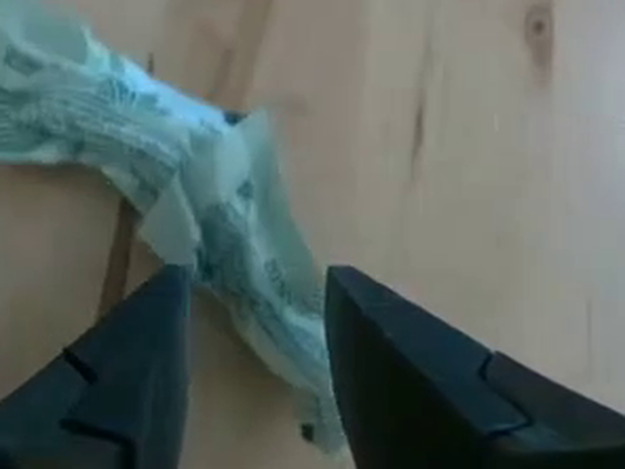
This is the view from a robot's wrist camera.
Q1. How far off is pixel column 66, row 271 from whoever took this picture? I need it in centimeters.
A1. Roughly 11.2 cm

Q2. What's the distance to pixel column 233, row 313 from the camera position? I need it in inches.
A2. Roughly 4.6 in

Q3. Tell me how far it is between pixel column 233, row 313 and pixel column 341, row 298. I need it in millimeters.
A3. Roughly 23 mm

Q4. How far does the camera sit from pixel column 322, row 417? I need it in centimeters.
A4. Roughly 11.6 cm

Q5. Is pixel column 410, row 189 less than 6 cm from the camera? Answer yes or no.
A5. No

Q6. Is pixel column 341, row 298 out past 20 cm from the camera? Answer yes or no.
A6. No

